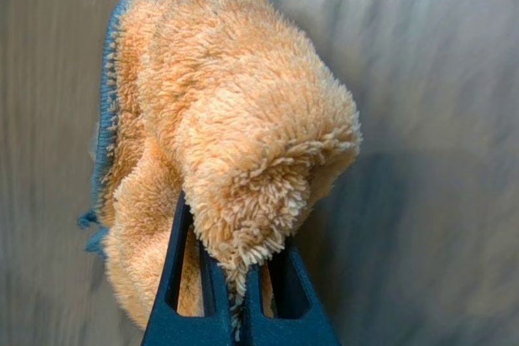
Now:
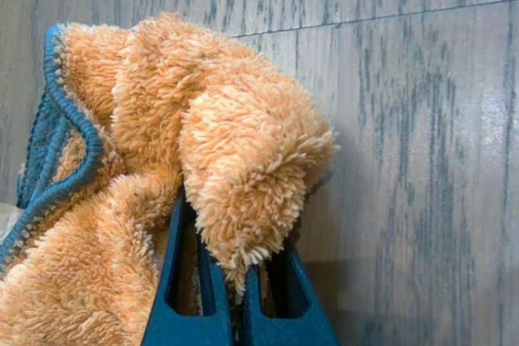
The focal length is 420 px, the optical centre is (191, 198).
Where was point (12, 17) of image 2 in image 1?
out of view
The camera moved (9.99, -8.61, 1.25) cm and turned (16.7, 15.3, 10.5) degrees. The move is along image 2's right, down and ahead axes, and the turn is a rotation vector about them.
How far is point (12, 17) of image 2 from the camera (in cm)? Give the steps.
Same point in image 1: out of view, so can't triangulate
Estimated depth ≈ 19.6 cm
